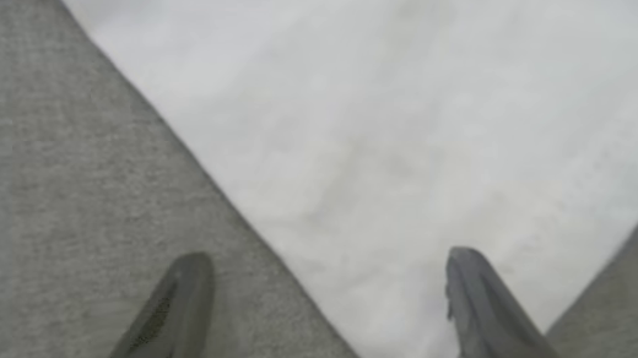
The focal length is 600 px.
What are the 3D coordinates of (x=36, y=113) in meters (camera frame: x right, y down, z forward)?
(-0.048, -0.011, 0.102)

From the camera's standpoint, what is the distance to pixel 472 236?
0.11 meters

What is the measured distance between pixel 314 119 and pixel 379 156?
0.01m

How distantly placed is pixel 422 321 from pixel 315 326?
0.76 inches

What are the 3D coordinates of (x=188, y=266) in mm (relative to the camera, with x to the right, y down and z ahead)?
(-21, 14, 97)

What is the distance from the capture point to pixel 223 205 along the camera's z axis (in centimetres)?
10.6

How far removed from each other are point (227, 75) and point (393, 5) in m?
0.04

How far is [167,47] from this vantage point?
0.11m

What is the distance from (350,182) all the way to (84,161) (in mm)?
46

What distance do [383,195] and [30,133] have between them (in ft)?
0.20

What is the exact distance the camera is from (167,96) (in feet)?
0.34

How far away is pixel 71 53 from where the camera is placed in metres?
0.11

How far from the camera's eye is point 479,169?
11.5 centimetres

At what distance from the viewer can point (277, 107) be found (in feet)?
0.35

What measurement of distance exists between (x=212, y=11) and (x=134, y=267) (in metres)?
0.05

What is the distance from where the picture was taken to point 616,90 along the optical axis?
117 mm

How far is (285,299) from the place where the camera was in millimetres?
107

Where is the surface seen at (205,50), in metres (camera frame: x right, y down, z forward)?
(-0.020, -0.022, 0.107)
